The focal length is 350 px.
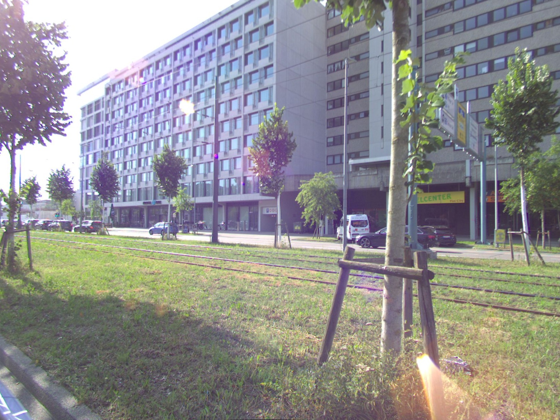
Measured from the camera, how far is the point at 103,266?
10.1 m

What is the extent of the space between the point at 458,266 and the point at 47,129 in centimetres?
1212

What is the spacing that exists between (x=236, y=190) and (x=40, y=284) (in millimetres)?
42280

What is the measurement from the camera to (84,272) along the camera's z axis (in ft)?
29.5

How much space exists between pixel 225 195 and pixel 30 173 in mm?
24732

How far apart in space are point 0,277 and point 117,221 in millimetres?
73191

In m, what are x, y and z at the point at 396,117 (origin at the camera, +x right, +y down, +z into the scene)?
(0.81, -0.63, 2.46)

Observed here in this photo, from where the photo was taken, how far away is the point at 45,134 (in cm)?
904

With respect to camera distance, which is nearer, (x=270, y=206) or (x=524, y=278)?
(x=524, y=278)

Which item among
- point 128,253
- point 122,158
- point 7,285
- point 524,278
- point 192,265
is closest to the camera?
point 7,285

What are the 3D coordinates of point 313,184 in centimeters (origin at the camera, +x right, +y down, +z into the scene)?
(304, -229, 3225)

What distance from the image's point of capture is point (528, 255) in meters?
11.9

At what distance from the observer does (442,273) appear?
9.11 m

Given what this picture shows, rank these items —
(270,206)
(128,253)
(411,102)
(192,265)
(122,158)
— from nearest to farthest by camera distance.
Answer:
1. (411,102)
2. (192,265)
3. (128,253)
4. (270,206)
5. (122,158)

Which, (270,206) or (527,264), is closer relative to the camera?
(527,264)

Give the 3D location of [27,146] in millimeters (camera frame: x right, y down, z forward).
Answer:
(-6565, -1616, 8862)

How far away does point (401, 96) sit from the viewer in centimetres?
244

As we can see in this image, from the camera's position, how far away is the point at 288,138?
17.2m

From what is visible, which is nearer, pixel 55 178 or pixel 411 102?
pixel 411 102

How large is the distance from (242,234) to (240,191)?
669 cm

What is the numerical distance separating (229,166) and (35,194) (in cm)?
2492

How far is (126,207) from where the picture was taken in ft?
225

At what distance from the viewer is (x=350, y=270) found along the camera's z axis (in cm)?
990
